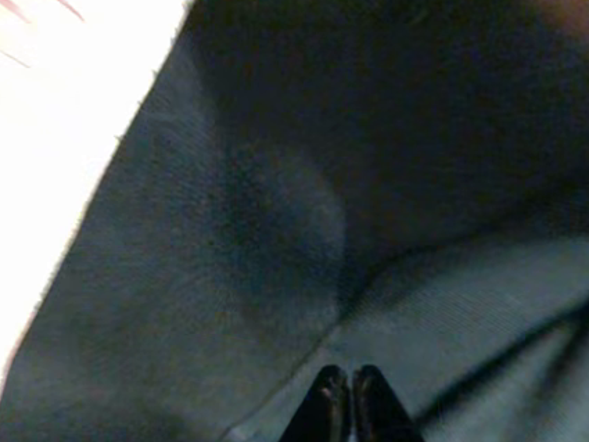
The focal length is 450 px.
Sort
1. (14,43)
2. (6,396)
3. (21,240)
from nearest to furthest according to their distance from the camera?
(14,43) < (21,240) < (6,396)

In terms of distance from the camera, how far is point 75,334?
0.413 ft

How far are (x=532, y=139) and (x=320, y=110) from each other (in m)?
0.05

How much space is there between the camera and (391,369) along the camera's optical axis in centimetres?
12.9

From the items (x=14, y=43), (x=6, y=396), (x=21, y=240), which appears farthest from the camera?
(x=6, y=396)

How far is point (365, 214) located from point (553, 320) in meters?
0.06

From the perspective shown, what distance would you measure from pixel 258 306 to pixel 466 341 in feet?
0.19

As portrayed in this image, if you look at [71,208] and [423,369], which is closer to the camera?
[71,208]

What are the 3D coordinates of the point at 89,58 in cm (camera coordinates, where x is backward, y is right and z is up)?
(-8.8, -3.7, 3.0)

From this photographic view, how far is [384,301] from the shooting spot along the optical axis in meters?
0.12

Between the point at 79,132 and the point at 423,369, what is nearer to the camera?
the point at 79,132

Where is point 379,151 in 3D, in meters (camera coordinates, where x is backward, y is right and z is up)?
(-0.104, 0.020, 0.016)

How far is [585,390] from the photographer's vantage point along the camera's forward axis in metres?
0.12

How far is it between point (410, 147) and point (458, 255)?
3.3cm

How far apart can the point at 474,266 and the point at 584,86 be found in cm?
5.0

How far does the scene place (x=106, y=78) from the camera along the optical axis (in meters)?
0.09

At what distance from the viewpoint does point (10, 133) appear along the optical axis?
3.77 inches

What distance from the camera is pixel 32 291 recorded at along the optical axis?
0.12 metres

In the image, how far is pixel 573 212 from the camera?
0.337ft

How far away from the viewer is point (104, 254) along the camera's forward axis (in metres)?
0.11

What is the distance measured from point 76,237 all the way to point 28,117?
0.03 meters

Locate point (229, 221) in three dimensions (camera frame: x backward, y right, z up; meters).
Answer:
(-0.111, -0.015, 0.000)
